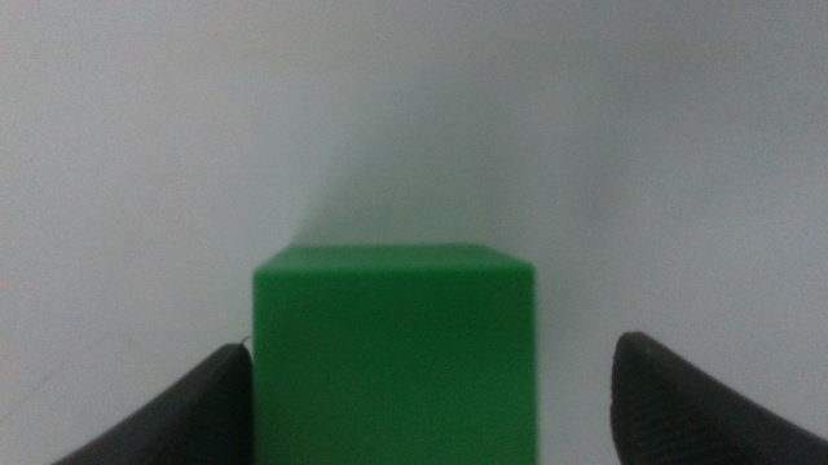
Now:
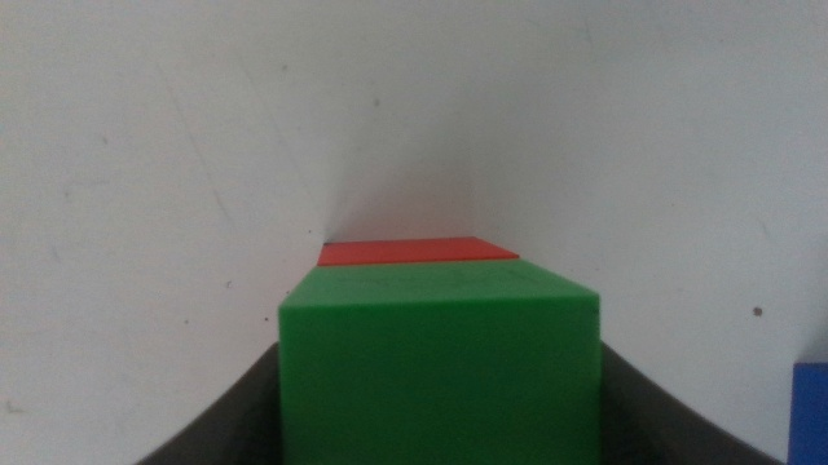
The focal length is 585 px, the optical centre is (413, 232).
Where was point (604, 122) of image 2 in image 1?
out of view
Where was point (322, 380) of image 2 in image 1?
moved
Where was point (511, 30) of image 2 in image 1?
out of view
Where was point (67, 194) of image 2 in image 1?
out of view
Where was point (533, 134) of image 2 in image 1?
out of view
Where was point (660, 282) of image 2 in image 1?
out of view
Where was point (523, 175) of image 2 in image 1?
out of view
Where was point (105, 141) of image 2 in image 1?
out of view
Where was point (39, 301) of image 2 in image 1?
out of view
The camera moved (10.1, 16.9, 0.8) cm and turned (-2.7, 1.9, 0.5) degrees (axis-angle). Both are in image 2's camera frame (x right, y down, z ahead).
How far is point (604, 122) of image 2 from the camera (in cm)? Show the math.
Same point in image 1: out of view, so can't triangulate
Depth ≈ 20.2 cm
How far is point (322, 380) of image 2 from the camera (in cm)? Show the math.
Same point in image 1: it moved, so can't triangulate
Depth ≈ 9.2 cm
